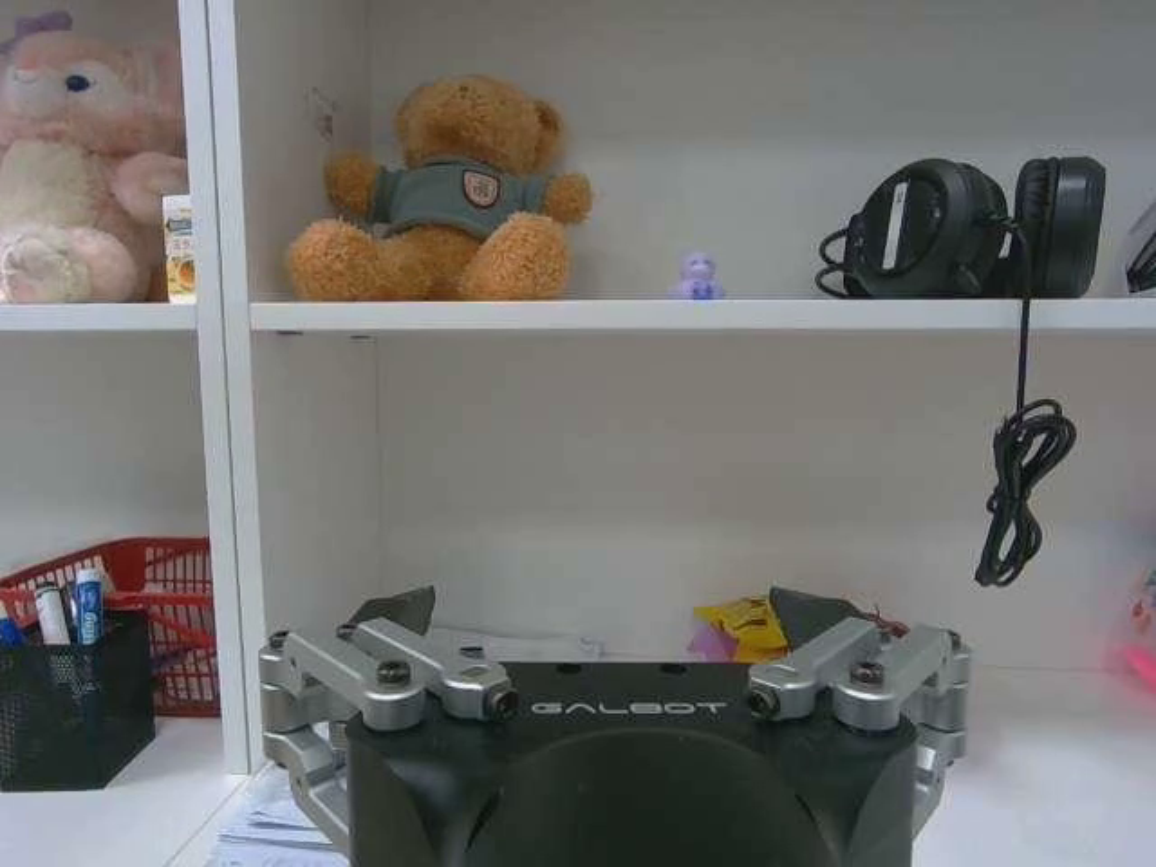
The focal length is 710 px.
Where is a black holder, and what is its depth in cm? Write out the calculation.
Pixel: (74, 703)
Opposite edges: (77, 645), (77, 788)
Size in the image = 788 - 645 = 143 px
Actual size ≈ 10.6 cm
Distance = focal length × actual size / size in the image = 710 × 10.6 / 143 = 52.6 cm
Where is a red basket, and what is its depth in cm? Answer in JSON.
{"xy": [163, 577], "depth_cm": 75.4}
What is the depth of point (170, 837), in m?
0.456
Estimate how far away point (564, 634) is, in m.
0.737
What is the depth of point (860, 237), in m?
0.516
